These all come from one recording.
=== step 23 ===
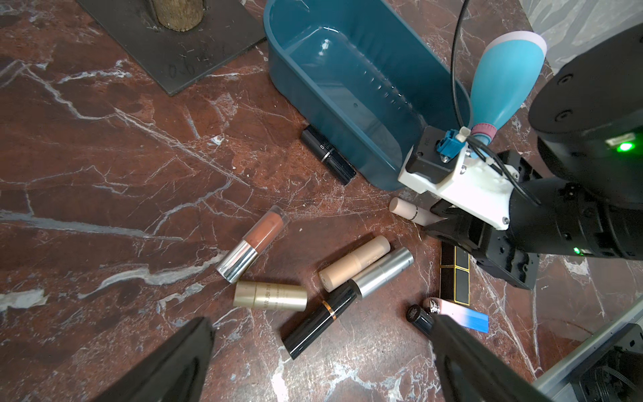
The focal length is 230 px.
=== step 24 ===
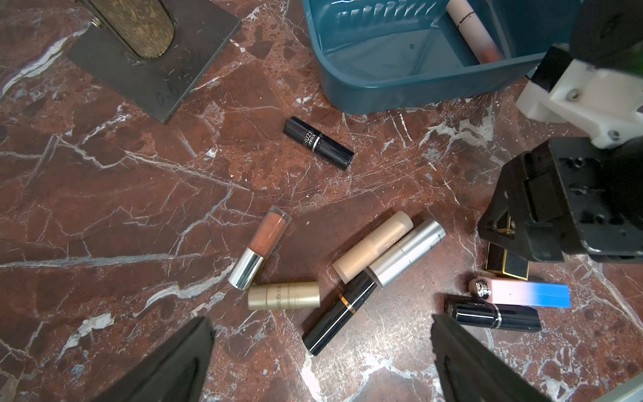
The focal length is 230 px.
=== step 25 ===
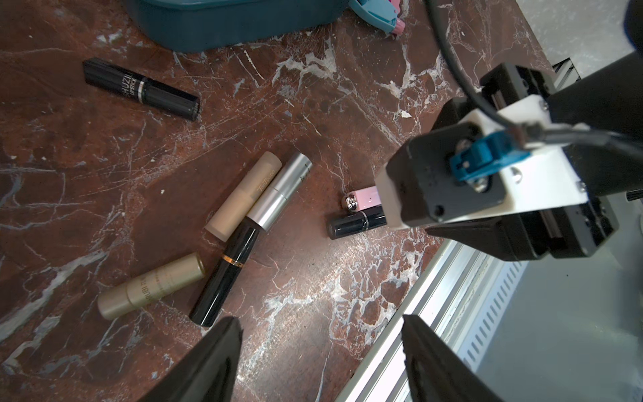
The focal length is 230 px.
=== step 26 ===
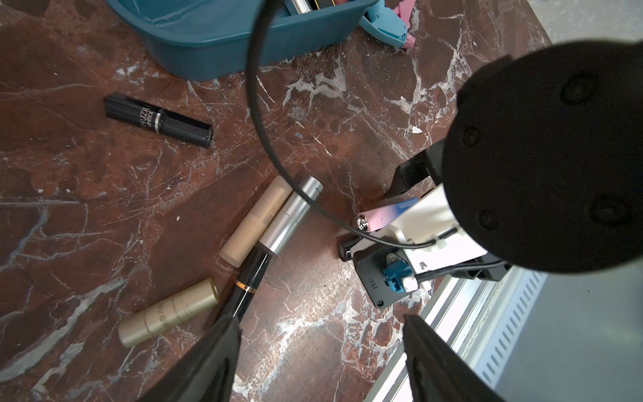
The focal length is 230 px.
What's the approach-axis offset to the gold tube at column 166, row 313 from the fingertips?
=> 51 mm
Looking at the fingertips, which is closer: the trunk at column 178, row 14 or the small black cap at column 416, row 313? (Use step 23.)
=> the small black cap
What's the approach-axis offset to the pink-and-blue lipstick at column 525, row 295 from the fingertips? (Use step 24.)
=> 80 mm
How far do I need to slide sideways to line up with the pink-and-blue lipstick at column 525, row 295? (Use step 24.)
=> 183 mm to the right
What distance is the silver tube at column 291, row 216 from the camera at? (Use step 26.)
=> 204 mm
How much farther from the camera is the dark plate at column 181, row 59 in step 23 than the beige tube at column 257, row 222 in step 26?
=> 45 mm
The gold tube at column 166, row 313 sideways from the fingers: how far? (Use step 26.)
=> 114 mm to the left
